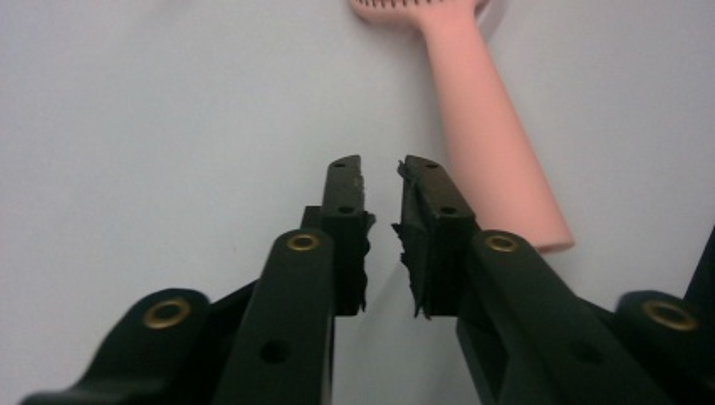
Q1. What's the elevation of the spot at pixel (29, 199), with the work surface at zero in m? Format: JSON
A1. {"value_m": 0.000}

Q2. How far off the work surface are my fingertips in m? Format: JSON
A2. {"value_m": 0.024}

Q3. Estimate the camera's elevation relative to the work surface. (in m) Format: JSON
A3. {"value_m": 0.128}

